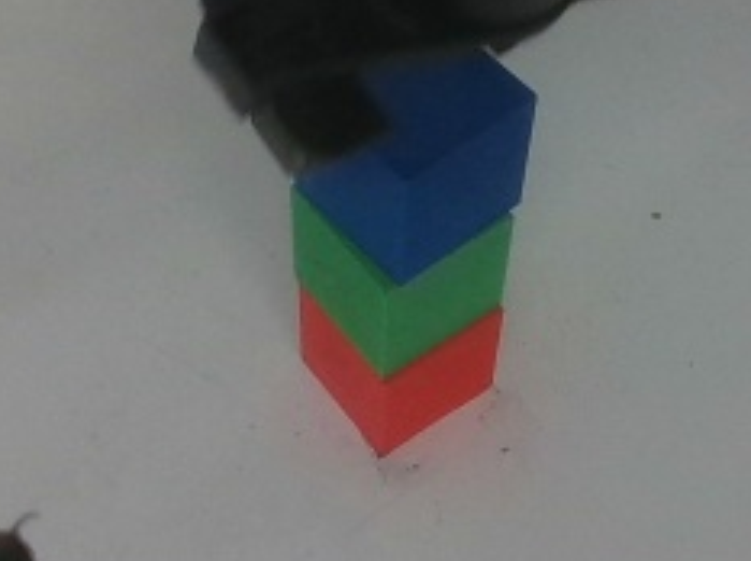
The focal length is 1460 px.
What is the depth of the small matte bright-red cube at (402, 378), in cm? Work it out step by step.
Actual size ≈ 6.4 cm
Endpoints: (309, 369), (489, 387)
Size in pixels = √((489 - 309)² + (387 - 369)²) = 181 px
Distance = focal length × actual size / size in pixels = 1460 × 6.4 / 181 = 51.6 cm
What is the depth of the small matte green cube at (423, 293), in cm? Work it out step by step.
Actual size ≈ 6.6 cm
Endpoints: (301, 278), (499, 303)
Size in pixels = √((499 - 301)² + (303 - 278)²) = 200 px
Distance = focal length × actual size / size in pixels = 1460 × 6.6 / 200 = 48.2 cm
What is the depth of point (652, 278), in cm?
56.6
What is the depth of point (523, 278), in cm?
56.4
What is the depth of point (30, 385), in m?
0.52
